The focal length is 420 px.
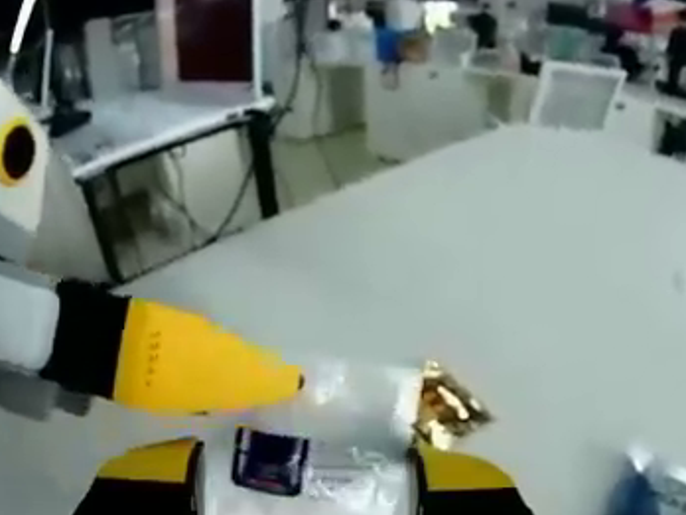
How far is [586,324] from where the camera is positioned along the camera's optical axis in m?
0.295

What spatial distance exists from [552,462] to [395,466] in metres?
0.141

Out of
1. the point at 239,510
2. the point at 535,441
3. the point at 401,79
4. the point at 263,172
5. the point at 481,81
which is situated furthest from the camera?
the point at 401,79

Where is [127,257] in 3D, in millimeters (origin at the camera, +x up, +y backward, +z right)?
(-1, -1684, -956)

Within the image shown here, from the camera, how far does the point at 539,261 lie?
0.383 metres

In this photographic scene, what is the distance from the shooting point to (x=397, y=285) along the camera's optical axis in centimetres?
36.5

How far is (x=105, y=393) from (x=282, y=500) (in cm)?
6.0

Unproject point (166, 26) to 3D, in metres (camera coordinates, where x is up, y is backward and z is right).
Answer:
(0.400, -0.594, -0.296)

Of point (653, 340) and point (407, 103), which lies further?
point (407, 103)

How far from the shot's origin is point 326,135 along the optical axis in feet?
11.155

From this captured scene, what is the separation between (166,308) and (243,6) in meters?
0.468

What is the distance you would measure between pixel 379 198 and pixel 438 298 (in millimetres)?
227

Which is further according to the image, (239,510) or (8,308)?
(239,510)

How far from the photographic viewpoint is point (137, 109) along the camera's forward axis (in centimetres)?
60.1

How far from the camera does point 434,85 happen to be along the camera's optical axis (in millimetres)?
2339

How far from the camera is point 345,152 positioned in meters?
3.028

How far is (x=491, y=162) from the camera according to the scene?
0.661 m

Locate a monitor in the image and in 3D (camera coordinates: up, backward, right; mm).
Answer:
(217, 10), at (331, -471, -161)
